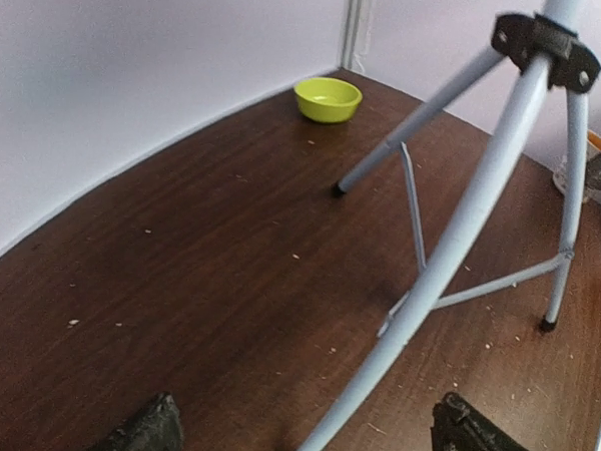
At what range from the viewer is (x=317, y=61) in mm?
726

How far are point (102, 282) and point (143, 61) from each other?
0.309m

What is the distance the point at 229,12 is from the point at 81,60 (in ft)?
0.838

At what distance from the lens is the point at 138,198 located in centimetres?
41.1

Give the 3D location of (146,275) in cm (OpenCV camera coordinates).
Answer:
(-16.5, 5.2, 33.3)

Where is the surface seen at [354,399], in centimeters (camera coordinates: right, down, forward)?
(3.1, 10.0, 17.6)

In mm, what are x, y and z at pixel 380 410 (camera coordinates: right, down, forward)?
(69, 159, 256)

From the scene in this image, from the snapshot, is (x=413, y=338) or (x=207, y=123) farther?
(x=207, y=123)

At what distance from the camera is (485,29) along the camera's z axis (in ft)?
1.804

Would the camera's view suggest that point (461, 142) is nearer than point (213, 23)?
No

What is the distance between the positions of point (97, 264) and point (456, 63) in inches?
30.18

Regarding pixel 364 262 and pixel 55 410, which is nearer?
pixel 55 410

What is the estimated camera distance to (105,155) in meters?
0.439

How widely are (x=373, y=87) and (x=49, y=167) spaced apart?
640 mm

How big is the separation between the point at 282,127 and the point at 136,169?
24.4 centimetres

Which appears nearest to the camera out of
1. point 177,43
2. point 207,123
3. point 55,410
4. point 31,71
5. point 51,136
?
point 55,410

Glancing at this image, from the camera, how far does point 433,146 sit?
549mm

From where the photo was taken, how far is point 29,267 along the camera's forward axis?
32.2cm

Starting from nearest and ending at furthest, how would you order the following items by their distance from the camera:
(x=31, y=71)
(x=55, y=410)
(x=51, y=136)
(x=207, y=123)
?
(x=55, y=410), (x=31, y=71), (x=51, y=136), (x=207, y=123)

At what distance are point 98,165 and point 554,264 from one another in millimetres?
563

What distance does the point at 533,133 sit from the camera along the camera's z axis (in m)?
0.591

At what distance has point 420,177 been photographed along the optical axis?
481 millimetres

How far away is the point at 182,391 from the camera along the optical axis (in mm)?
255
